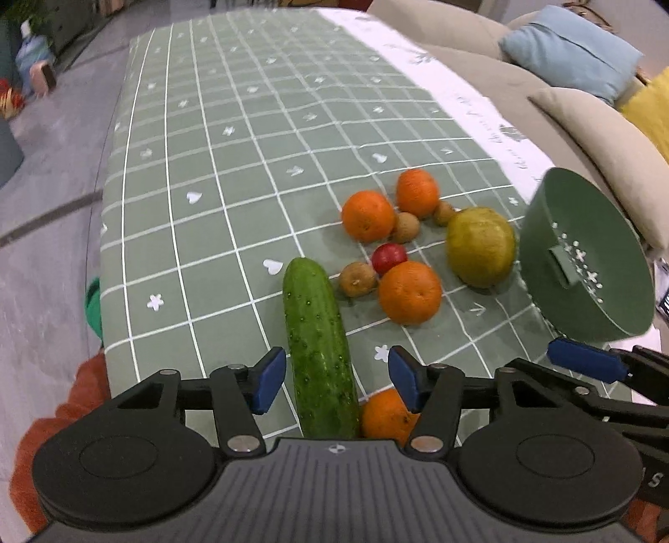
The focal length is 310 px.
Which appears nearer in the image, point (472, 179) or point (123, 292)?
point (123, 292)

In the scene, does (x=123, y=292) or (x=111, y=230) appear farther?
(x=111, y=230)

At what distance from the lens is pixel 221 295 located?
0.726ft

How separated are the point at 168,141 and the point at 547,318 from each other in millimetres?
438

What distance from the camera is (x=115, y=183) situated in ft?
0.835

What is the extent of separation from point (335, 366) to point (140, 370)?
0.456 feet

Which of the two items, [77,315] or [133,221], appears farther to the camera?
[77,315]

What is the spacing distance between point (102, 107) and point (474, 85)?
1450 millimetres

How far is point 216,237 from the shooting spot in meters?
0.243

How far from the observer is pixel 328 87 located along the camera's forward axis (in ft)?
1.261

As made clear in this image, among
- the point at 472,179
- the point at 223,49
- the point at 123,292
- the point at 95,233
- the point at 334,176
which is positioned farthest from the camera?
the point at 95,233

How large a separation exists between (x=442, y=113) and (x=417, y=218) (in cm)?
25.6

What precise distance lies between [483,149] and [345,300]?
311 mm

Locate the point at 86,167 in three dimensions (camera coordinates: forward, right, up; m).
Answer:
(0.768, -0.864, 0.386)

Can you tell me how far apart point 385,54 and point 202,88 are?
0.368m

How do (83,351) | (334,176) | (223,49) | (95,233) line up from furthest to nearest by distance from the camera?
(95,233) > (83,351) > (223,49) > (334,176)

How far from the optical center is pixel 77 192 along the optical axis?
71.4cm

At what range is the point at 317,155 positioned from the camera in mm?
307

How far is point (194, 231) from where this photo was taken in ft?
0.797

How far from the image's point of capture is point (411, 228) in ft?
0.837

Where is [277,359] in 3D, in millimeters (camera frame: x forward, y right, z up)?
(127, -25, -34)

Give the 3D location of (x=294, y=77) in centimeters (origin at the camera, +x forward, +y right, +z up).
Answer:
(38.9, -6.1, 29.7)

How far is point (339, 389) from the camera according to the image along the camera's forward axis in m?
0.172
